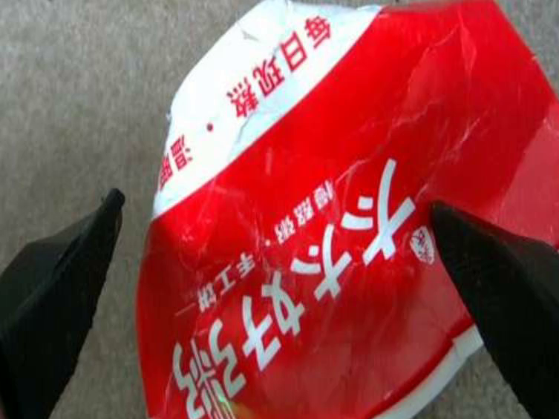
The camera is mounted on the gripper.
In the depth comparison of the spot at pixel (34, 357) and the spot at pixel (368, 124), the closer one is the spot at pixel (34, 357).
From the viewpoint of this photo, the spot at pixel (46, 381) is seventy-eight millimetres away.
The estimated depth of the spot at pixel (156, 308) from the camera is one hundred twenty millimetres.
